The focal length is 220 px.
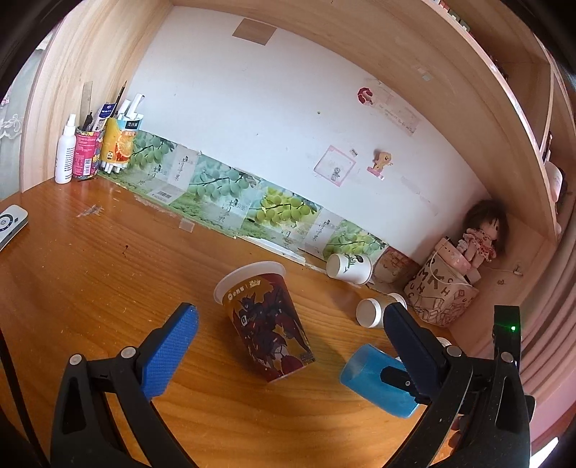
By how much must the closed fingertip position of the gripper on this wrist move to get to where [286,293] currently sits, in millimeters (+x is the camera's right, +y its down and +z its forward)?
(-2, 21, 97)

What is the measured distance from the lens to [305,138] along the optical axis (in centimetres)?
43.4

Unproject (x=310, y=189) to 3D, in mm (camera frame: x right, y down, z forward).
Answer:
(50, -115, 486)

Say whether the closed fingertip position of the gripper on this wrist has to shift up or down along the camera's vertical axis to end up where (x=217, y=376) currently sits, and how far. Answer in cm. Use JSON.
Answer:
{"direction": "down", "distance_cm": 9.9}

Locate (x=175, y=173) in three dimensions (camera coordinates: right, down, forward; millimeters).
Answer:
(-264, -156, 451)

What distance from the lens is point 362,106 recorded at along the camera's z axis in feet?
1.311

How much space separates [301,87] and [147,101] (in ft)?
1.170

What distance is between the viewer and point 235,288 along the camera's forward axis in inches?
8.18

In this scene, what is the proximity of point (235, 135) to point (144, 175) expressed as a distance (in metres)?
0.239

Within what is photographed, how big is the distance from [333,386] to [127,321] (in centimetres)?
24.9

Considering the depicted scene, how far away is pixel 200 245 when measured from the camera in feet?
1.122

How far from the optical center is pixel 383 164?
456mm

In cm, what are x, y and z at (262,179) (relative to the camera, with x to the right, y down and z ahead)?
(-5.8, -13.4, 47.0)

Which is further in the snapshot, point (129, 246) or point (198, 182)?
point (198, 182)

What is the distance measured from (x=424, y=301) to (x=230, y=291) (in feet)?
1.815

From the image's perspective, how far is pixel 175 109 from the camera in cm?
38.3

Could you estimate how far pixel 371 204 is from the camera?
0.506 metres

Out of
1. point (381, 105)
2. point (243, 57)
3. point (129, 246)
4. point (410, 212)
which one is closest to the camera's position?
point (129, 246)

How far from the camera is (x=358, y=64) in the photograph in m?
0.344

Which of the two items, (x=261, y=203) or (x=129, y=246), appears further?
(x=261, y=203)

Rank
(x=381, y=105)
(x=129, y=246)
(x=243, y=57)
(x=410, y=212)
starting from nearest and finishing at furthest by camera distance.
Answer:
(x=129, y=246), (x=243, y=57), (x=381, y=105), (x=410, y=212)

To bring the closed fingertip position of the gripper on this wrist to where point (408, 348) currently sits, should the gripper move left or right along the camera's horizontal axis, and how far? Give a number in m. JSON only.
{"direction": "right", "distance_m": 0.051}

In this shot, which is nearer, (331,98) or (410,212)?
(331,98)

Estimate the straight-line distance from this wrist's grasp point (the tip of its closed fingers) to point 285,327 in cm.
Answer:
8.0

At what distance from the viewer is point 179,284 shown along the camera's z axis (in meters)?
0.253

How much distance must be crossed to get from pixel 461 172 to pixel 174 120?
753mm

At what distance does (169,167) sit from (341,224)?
0.434 metres
